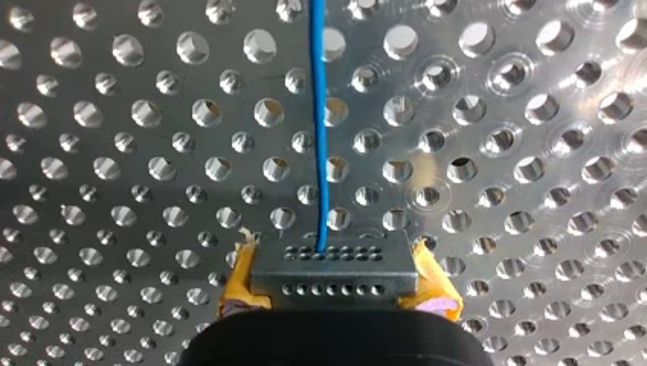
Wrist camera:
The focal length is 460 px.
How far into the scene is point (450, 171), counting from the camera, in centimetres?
~14.7 cm

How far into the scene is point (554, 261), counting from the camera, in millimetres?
~161 mm

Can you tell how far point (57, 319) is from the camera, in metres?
~0.208 m

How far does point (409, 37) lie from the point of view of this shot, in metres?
~0.126 m

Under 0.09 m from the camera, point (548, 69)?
Nope

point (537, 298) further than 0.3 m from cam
Nope

